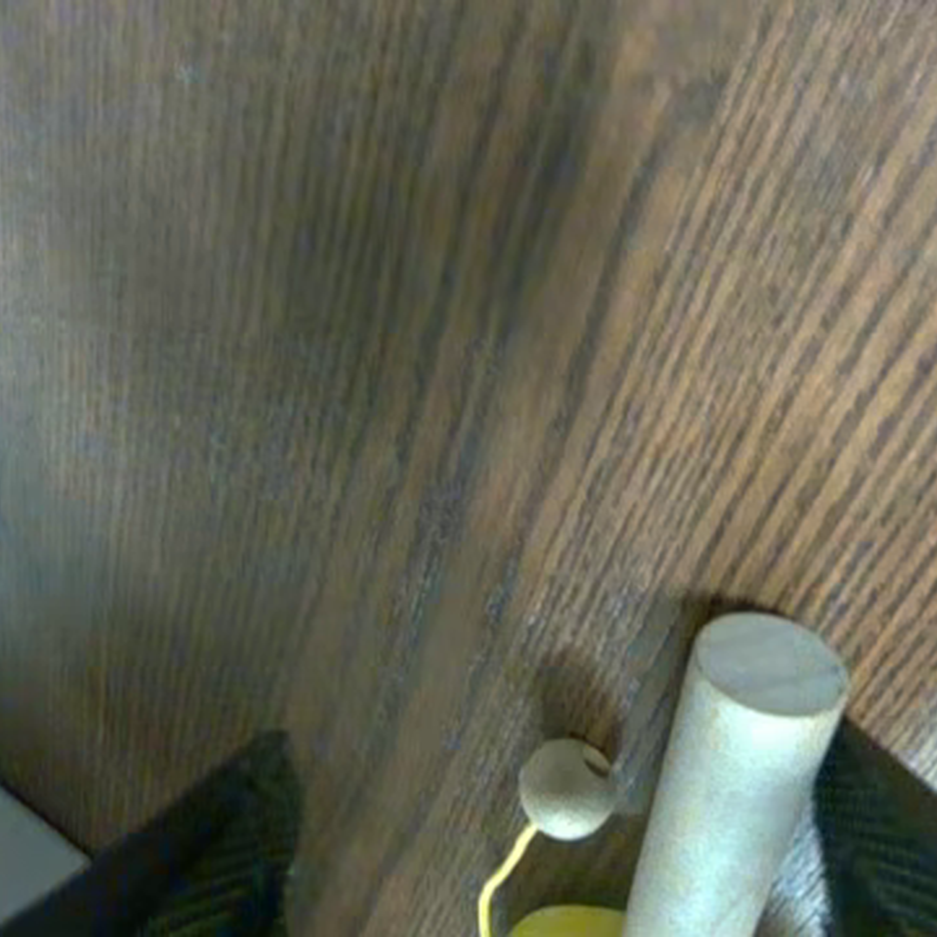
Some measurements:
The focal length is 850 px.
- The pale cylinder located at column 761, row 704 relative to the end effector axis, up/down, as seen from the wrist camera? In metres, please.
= 0.015 up
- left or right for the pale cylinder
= right
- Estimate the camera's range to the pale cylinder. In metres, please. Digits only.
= 0.084
